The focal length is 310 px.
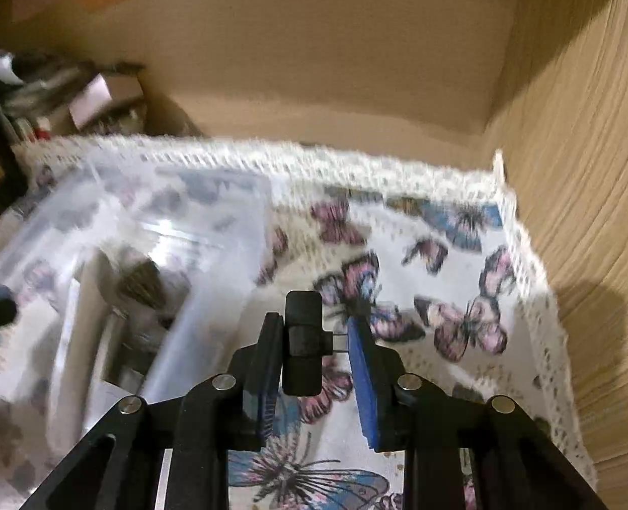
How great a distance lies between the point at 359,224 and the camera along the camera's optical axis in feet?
0.86

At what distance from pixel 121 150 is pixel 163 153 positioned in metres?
0.06

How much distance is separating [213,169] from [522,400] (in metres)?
0.33

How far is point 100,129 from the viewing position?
275 mm

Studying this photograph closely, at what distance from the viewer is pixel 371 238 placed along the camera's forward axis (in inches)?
9.98

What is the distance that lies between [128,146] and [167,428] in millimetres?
313

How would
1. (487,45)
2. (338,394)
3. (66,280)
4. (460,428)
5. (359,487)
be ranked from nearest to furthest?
(460,428), (359,487), (338,394), (66,280), (487,45)

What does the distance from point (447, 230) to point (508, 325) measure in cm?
10.2

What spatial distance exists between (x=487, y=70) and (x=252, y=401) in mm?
365

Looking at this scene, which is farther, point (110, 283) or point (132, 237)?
point (132, 237)

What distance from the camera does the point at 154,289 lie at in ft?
0.62

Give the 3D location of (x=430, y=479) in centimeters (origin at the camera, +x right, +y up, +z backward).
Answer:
(2.3, -4.4, -4.6)

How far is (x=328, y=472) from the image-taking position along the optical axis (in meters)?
0.14

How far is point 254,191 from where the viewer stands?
0.28 m

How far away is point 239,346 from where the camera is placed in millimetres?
188

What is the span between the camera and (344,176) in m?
0.29

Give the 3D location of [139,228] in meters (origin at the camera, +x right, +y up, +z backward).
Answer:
(-0.155, 0.023, -0.245)

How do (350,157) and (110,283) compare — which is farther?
(350,157)

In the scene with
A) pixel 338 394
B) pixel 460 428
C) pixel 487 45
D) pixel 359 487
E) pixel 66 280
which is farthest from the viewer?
pixel 487 45

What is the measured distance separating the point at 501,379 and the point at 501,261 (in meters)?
0.11

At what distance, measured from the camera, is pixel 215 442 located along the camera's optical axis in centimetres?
5.7

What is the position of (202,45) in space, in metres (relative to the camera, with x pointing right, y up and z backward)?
(-0.127, 0.238, -0.279)

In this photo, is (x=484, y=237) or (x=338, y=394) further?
(x=484, y=237)
